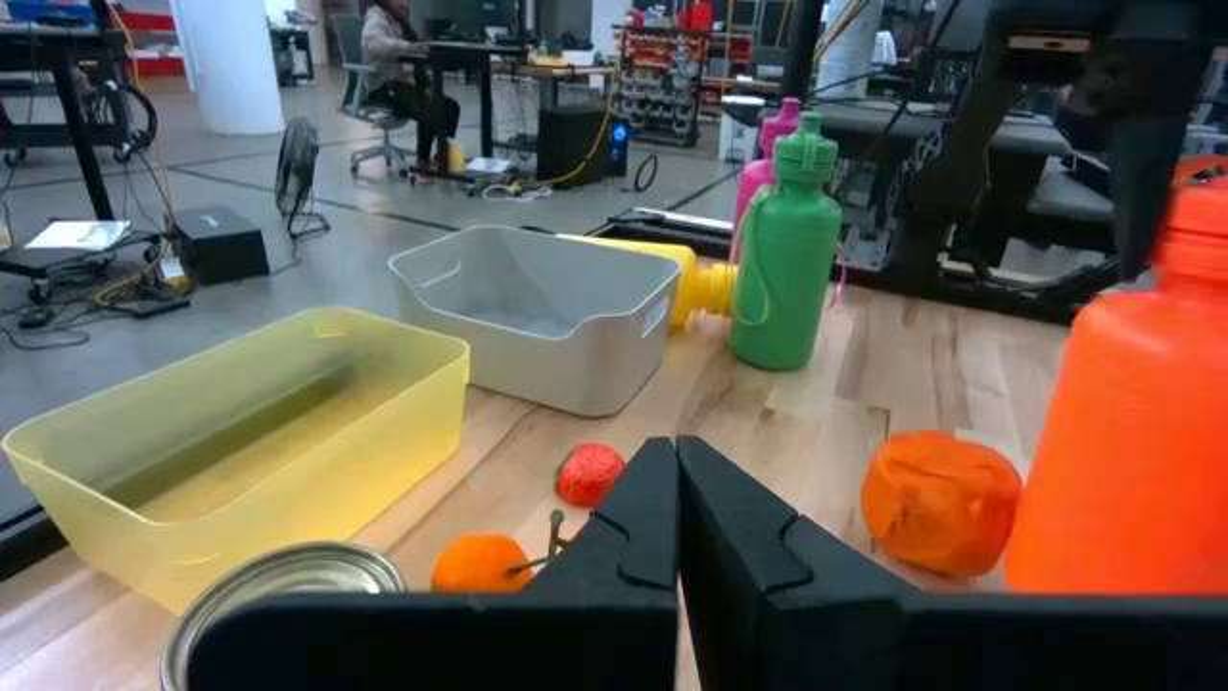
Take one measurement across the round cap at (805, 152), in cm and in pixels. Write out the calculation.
Real size ≈ 5.0 cm
Opposite edges: (802, 181), (810, 113)
Apparent size = √((810 - 802)² + (181 - 113)²) = 68 px
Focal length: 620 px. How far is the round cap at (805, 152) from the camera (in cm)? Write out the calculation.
Depth = focal length × real size / apparent size = 620 × 5.0 / 68 = 45.6 cm
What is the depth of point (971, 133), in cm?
56.5
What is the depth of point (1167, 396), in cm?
19.8
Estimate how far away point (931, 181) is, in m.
0.621
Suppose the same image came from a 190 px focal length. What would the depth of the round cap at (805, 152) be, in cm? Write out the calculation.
Depth = focal length × real size / apparent size = 190 × 5.0 / 68 = 14.0 cm
